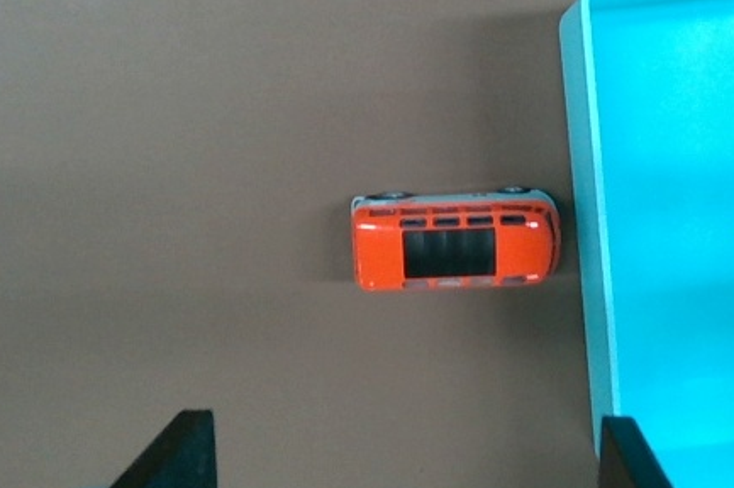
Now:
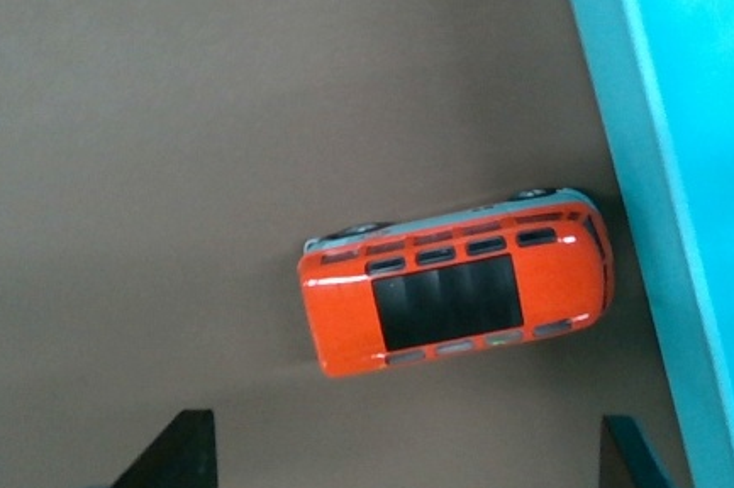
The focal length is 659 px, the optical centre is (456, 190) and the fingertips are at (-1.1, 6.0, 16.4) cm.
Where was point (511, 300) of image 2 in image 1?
[490, 258]
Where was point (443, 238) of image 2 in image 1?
[452, 210]
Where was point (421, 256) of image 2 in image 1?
[437, 220]
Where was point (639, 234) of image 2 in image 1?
[581, 229]
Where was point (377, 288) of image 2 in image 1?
[405, 237]
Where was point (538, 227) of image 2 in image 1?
[515, 214]
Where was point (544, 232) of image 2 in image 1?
[518, 218]
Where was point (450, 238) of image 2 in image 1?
[456, 211]
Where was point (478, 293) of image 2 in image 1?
[470, 250]
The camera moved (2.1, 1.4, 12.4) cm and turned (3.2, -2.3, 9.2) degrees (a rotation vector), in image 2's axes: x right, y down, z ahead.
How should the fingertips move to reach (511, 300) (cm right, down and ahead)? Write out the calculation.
In image 1: (490, 258)
Lens distortion: small, but the parallax is too slight for a reliable depth
Depth by eye: about 23.3 cm
Right of the camera = (x - centre x) * depth / focal length = (511 - 456) * 23.3 / 659 = 1.9 cm
Down from the camera = (y - centre y) * depth / focal length = (300 - 190) * 23.3 / 659 = 3.9 cm
Offset = (right, down, depth) - fingertips = (1.9, 3.9, 23.3) - (-1.1, 6.0, 16.4) = (3.0, -2.1, 6.9) cm
Between the fingers? no
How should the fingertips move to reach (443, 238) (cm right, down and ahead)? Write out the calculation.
In image 1: (452, 210)
Lens distortion: small
Without the rotation = (452, 210) rotated by (-3.2, 2.3, -9.2) degrees = (485, 245)
Disparity in x = 485 - 443 = 42 px
Pixels from centre = 485 - 456 = 29 px
Depth = (focal length * move right - pixels from centre * move ahead) / disparity = (659 * 2.1 - 29 * 12.4) / 42 = (1383.9 - 359.6) / 42 = 1024.3 / 42 = 24.4 cm
Right of the camera = (x - centre x) * depth / focal length = (443 - 456) * 24.4 / 659 = -0.5 cm
Down from the camera = (y - centre y) * depth / focal length = (238 - 190) * 24.4 / 659 = 1.8 cm
Offset = (right, down, depth) - fingertips = (-0.5, 1.8, 24.4) - (-1.1, 6.0, 16.4) = (0.6, -4.2, 8.0) cm
Between the fingers? no
